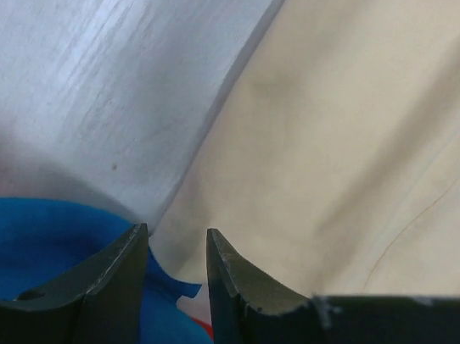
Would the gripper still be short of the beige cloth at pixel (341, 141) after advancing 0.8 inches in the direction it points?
Yes.
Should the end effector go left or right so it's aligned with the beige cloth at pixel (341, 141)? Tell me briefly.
Easy: right.
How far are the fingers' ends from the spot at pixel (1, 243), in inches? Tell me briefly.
Distance is 2.8 inches.
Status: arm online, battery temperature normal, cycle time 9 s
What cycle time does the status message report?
9 s
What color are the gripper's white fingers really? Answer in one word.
Black
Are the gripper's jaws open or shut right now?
Open
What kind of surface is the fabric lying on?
A smooth grey surface
